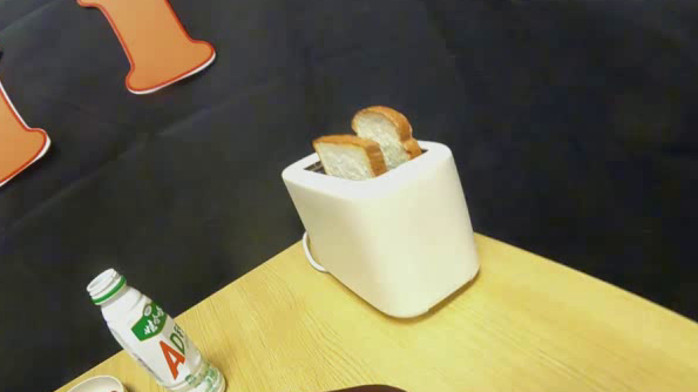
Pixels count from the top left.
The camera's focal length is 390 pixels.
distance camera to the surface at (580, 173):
65.3 cm
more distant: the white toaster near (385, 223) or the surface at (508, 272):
The surface at (508, 272)
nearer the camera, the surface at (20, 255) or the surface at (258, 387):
The surface at (258, 387)
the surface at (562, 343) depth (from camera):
26.0 cm
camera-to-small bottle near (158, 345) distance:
28.9 cm
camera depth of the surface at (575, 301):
29.8 cm
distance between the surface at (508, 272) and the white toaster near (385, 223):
17.1 cm
